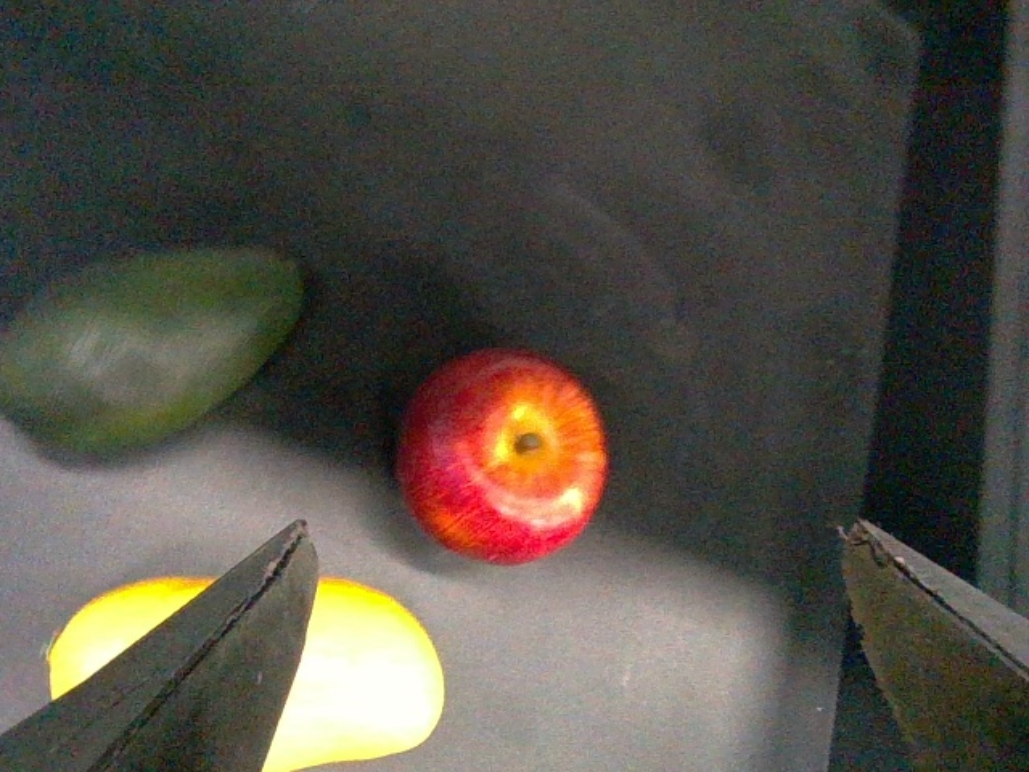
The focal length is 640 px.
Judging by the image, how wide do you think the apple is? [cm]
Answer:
7.7 cm
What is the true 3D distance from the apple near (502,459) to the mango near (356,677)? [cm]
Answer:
8.3 cm
